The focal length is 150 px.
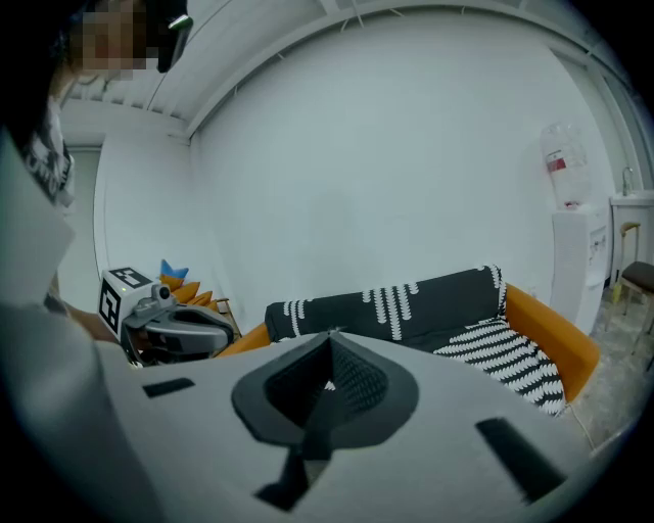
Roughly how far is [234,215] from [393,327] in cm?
141.9

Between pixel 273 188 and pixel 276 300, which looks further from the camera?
pixel 276 300

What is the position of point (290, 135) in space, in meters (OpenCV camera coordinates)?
(-0.265, -0.840, 0.898)

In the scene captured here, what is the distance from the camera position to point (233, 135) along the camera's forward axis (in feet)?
3.50

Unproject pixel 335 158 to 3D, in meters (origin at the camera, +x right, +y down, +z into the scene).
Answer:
(0.040, -0.580, 0.832)

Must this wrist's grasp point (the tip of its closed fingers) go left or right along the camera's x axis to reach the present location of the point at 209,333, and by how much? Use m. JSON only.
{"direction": "left", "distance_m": 0.122}

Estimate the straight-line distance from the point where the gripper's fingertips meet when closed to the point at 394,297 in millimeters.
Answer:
790

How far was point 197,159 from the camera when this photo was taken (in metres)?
1.26

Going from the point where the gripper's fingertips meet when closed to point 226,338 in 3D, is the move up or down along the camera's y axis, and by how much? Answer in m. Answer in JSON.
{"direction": "down", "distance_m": 0.039}

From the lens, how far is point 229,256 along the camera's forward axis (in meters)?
1.25

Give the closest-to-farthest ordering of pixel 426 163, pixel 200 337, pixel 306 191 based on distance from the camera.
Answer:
pixel 200 337, pixel 426 163, pixel 306 191

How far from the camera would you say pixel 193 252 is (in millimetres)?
1187

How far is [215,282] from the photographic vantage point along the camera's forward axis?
1.31 metres

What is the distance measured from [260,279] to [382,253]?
93.1 centimetres

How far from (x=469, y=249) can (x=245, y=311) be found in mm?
1739

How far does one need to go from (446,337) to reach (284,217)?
3.857 ft

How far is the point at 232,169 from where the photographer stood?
1.11 meters

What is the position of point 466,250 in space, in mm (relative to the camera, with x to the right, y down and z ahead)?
(743, -29, 673)

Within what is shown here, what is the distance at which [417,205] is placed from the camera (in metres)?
0.73

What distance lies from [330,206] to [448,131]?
2.684 ft

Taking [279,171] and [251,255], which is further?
[251,255]

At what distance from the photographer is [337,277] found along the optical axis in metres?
0.94

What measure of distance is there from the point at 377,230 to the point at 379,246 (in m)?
0.09

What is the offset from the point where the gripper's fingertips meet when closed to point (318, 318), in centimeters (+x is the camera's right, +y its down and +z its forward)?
(-6.1, 34.8, 84.7)

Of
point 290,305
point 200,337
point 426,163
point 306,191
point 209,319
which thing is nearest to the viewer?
point 200,337

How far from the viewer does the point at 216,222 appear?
125.6cm

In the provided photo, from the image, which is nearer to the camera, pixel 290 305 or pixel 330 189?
pixel 330 189
